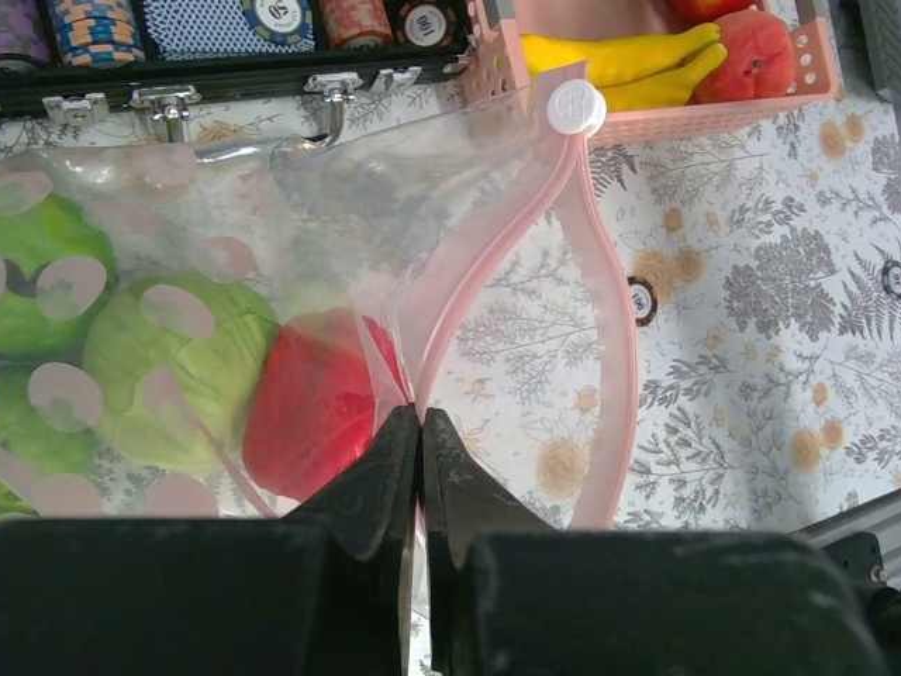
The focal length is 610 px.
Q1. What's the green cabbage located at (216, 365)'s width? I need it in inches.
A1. Best guess: 2.8 inches.

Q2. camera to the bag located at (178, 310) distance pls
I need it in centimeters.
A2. Looks like 26.0 centimeters.

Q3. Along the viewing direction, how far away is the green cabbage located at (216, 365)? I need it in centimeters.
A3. Its depth is about 26.3 centimeters.

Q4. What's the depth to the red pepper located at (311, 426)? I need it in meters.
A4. Its depth is about 0.249 meters.

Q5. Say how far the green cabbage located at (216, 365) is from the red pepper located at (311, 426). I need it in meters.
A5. Just about 0.052 meters.

